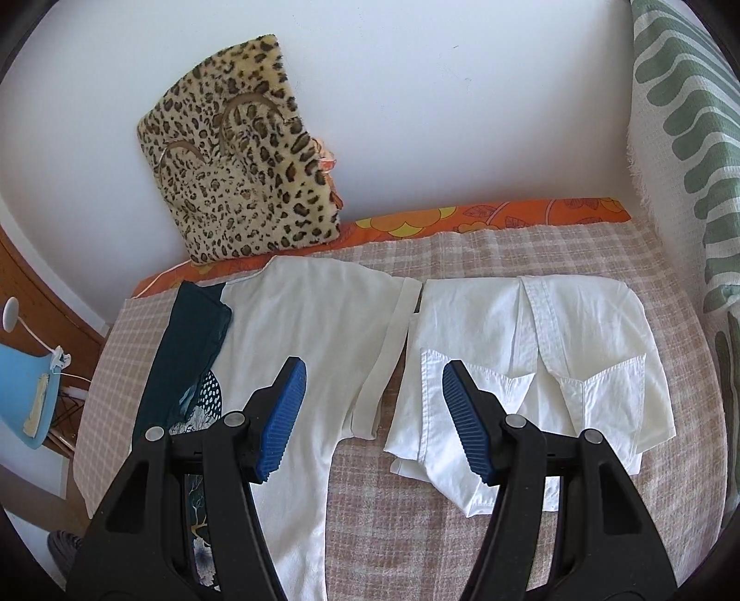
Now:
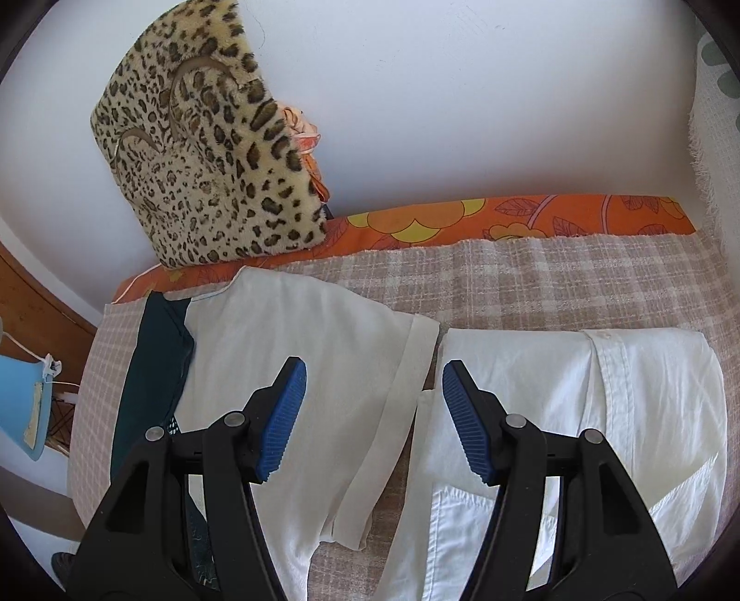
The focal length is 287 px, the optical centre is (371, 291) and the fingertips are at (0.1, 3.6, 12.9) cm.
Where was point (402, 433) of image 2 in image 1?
[400, 343]
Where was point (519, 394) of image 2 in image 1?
[472, 306]
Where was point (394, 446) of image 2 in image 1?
[394, 353]
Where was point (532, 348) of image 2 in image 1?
[480, 283]
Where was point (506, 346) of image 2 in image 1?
[463, 283]
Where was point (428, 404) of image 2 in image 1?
[415, 320]
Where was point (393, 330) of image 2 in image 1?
[391, 287]
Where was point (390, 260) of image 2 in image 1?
[387, 247]
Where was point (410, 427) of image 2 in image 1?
[405, 340]
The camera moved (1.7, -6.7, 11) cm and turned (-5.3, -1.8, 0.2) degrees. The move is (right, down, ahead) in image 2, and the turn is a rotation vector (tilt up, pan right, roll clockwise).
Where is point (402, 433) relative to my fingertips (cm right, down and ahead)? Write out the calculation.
Same point in image 1: (400, 343)
Lens distortion: too large to triangulate
Depth by eye ~ 17.0 cm
Right of the camera ~ 2.0 cm
Down from the camera ~ 9.3 cm
Offset = (right, down, depth) - fingertips = (2.0, 9.3, 17.0) - (0.1, 3.6, 12.9) = (1.9, 5.7, 4.1) cm
Between the fingers? no
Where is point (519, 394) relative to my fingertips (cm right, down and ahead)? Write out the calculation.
Same point in image 1: (472, 306)
Lens distortion: too large to triangulate
Depth by eye ~ 13.6 cm
Right of the camera ~ 8.2 cm
Down from the camera ~ 5.7 cm
Offset = (right, down, depth) - fingertips = (8.2, 5.7, 13.6) - (0.1, 3.6, 12.9) = (8.1, 2.1, 0.7) cm
Between the fingers? no
